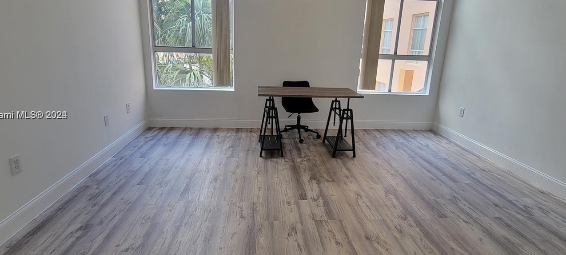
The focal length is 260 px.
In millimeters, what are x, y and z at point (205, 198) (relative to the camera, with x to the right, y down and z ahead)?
(-661, 595, 2229)

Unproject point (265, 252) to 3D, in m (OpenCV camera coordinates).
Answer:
(-0.12, 0.78, 1.69)

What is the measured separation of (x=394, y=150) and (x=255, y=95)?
84.1 inches

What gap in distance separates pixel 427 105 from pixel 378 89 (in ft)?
2.72

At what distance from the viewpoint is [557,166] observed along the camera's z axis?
252cm

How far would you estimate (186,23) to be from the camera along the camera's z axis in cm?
373

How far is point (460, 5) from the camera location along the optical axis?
3.69 m

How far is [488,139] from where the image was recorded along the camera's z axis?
327 centimetres

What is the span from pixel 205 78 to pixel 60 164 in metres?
2.22

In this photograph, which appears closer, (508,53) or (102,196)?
(102,196)

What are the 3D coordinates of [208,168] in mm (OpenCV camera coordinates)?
(-794, 428, 2761)

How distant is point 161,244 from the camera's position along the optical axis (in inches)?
67.4

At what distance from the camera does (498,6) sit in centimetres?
309

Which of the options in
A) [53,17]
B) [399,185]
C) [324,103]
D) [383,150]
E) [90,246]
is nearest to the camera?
[90,246]

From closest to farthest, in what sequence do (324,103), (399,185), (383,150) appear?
(399,185)
(383,150)
(324,103)

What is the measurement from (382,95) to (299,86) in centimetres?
138

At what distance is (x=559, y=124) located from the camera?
2.50 meters

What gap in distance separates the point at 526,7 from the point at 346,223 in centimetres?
302

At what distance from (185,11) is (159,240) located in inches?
124

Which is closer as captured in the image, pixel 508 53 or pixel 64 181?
pixel 64 181

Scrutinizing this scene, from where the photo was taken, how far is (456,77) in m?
3.79

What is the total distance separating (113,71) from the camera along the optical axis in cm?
294

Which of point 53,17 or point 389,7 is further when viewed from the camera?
point 389,7
